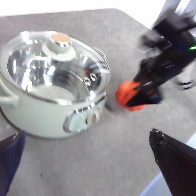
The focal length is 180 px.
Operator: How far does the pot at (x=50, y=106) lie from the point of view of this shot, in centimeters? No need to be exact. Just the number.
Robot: 33
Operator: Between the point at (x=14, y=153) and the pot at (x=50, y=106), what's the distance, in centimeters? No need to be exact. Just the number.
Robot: 22
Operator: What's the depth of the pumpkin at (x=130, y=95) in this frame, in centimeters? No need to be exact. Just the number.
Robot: 47
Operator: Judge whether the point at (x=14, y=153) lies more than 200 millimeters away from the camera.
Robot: No.
